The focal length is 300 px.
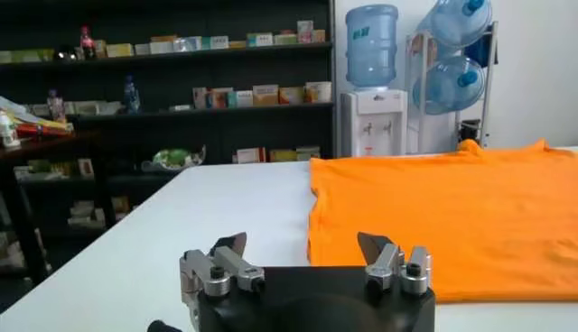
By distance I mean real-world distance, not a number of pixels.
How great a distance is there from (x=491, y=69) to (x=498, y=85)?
459mm

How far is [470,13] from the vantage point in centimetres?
134.1

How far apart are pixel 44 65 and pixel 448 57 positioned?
2.23 meters

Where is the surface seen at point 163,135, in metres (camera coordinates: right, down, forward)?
(-0.861, -0.221, 1.979)

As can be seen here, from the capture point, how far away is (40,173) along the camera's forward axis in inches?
78.40

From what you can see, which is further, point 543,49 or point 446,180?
point 543,49

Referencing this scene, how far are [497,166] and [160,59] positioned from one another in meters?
1.74

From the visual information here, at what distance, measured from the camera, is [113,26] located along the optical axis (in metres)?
1.78

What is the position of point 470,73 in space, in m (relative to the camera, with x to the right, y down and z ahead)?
(0.848, -0.452, 1.397)

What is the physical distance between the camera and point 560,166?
530 millimetres

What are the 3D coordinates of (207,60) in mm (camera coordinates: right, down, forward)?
(-521, -666, 1826)

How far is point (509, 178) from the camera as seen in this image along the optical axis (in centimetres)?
49.0

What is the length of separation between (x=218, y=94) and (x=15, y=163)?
1547 mm

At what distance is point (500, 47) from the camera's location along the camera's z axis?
1.79 meters

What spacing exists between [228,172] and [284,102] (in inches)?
49.08

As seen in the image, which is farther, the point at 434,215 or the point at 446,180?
the point at 446,180

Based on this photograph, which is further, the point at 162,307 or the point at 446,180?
the point at 446,180

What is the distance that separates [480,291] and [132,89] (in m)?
1.91

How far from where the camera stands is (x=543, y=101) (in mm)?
1890

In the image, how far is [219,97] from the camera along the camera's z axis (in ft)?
6.06

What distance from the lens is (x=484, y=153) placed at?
607 millimetres

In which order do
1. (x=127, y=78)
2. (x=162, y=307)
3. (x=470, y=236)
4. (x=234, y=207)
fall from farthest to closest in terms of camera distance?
(x=127, y=78) > (x=234, y=207) > (x=470, y=236) > (x=162, y=307)

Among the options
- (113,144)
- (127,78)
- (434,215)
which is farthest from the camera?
(113,144)
